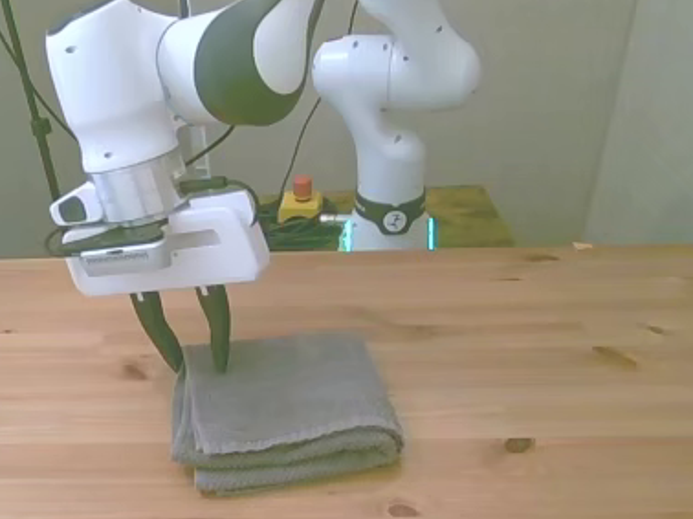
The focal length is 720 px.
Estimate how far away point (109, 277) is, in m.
0.696
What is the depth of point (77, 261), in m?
0.697
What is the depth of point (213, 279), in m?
0.660
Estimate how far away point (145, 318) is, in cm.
71.5
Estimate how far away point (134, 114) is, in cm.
59.5
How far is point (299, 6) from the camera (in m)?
0.606
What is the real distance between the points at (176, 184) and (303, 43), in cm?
16.1
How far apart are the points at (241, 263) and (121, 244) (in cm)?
12.1
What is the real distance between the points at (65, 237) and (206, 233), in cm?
14.3
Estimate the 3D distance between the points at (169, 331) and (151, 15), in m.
0.297
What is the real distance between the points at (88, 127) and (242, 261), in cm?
17.1
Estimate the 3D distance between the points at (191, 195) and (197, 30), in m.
0.138
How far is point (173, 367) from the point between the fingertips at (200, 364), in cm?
2.8
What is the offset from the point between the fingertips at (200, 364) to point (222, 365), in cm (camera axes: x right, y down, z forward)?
2.4, 0.0, -2.3
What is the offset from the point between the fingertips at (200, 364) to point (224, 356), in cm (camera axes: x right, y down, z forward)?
2.6, -0.9, -2.1
